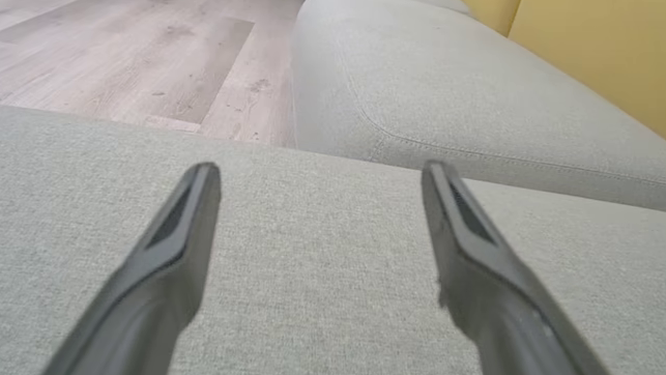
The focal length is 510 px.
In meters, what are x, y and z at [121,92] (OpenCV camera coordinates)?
(-0.566, -0.254, 1.315)

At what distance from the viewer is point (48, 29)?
1.612 m

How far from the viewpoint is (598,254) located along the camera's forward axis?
36.8 cm

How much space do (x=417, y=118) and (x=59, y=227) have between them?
466 millimetres

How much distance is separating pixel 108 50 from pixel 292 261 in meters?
1.541

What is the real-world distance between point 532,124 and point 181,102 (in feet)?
3.174

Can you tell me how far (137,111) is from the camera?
4.061 ft

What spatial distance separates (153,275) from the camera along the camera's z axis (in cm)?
7.7

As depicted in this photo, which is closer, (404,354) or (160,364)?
(160,364)

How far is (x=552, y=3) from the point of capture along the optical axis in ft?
4.501

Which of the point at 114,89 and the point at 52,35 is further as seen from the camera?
the point at 52,35

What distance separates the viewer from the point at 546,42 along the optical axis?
1366mm

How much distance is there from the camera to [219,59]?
1.720 meters

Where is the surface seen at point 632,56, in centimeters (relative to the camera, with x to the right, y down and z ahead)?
(60.9, -26.7, 101.6)

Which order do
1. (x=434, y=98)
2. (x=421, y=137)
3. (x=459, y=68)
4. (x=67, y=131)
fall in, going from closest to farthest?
(x=67, y=131)
(x=421, y=137)
(x=434, y=98)
(x=459, y=68)

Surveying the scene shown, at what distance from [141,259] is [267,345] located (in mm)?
165

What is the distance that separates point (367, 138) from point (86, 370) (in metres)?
0.588

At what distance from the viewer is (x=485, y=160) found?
629 mm

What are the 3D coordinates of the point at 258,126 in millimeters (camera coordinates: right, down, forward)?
(-198, -162, 1327)

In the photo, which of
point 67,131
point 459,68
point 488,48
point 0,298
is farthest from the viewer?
point 488,48

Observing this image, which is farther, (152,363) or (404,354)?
(404,354)

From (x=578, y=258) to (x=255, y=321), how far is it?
233 mm

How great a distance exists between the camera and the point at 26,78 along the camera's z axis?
4.137 ft
